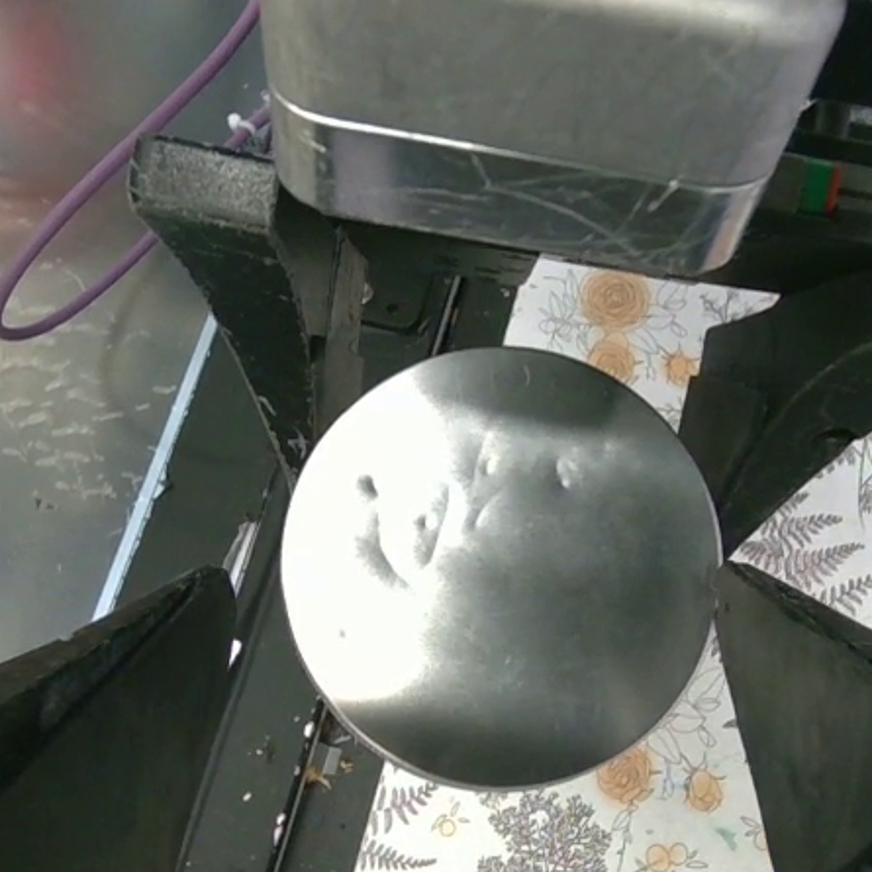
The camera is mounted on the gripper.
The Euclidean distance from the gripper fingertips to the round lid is 1.0 centimeters.
